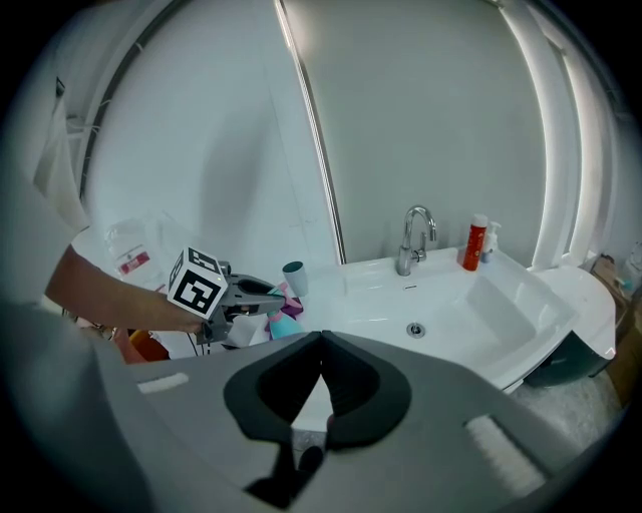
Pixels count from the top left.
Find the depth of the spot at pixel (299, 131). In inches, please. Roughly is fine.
16 in

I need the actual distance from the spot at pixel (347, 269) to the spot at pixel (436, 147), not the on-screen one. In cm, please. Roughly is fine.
66 cm

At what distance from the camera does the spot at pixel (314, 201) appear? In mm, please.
516 mm

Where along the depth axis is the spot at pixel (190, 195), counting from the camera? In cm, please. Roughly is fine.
54 cm

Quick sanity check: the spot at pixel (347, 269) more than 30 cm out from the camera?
yes

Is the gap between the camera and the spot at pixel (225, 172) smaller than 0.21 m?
no

